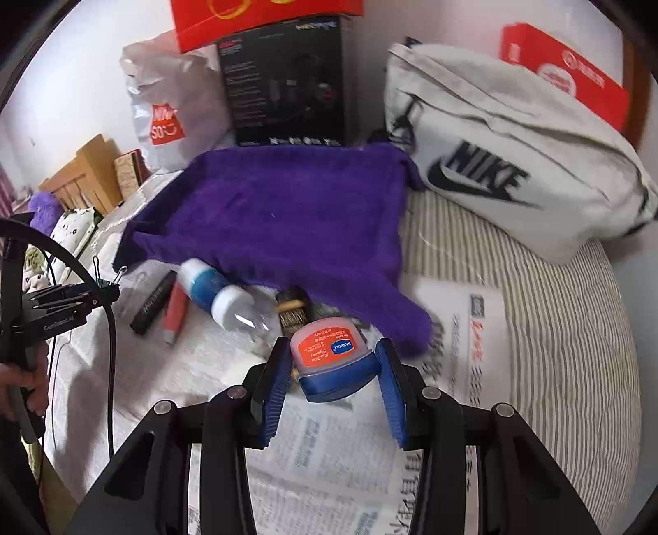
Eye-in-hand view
what depth is the point at (523, 237) at
[millimeters] A rough figure will do.
Answer: 231 millimeters
distance camera the point at (385, 313)
[millimeters] A rough figure will do.
Answer: 178 millimeters
Could you figure out which of the point at (355, 401) and the point at (477, 173) is farther away?
Answer: The point at (477, 173)
distance from camera to the point at (493, 253) (millimeters)? A rough figure will do.
Answer: 238 millimeters
Please determine how far apart the point at (364, 198) and the point at (493, 253) are. [millimeters] A rough figure will do.
Answer: 162 millimeters
The point at (385, 313) to the point at (523, 237), how far (millimeters)? A rough figure will do.
Answer: 203 millimeters
